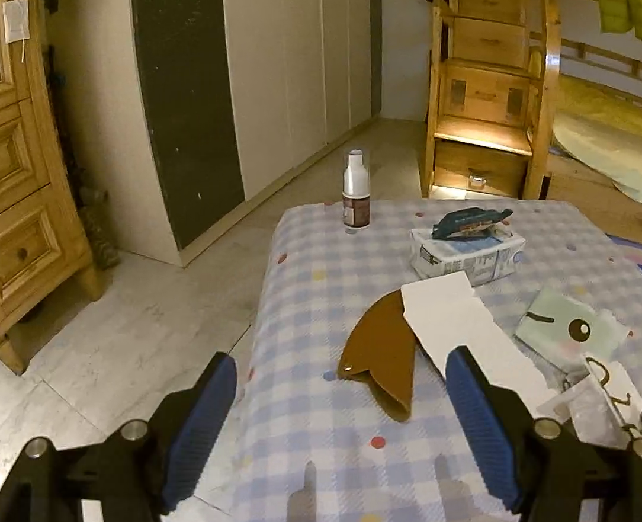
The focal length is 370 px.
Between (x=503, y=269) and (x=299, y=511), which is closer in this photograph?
(x=299, y=511)

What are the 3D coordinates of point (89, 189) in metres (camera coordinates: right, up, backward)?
(-0.817, 0.254, -1.084)

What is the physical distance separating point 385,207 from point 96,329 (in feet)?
3.003

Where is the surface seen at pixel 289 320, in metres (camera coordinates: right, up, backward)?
(-0.029, -0.053, -0.324)

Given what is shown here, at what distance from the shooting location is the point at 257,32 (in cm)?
116.1

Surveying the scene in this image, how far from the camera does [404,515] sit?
0.168m

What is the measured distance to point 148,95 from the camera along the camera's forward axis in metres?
0.843

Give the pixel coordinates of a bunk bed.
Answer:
(638, 134)

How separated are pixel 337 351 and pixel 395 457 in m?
0.102

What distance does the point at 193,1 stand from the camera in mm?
847

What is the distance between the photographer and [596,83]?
1.848 metres

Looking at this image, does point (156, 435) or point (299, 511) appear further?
point (299, 511)

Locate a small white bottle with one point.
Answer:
(355, 199)

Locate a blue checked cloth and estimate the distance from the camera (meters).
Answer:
[342, 460], 0.204 meters

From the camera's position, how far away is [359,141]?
2200 mm

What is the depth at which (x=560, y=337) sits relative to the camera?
258 mm

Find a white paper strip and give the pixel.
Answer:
(466,336)

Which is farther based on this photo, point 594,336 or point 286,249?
point 286,249

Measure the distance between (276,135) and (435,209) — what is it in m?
1.161

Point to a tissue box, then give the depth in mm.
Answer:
[466,253], 317 mm

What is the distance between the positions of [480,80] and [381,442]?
1687 mm

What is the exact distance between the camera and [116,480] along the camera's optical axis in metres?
0.056
